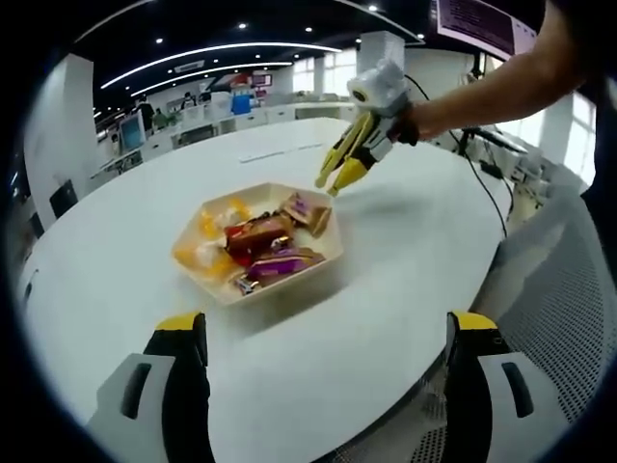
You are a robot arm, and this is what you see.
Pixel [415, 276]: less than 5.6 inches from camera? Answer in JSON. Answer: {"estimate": false}
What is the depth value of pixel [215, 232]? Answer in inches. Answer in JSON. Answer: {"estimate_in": 10.0}
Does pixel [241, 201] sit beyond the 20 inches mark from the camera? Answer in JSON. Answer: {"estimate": false}
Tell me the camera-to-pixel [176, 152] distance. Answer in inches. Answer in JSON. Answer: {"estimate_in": 28.5}
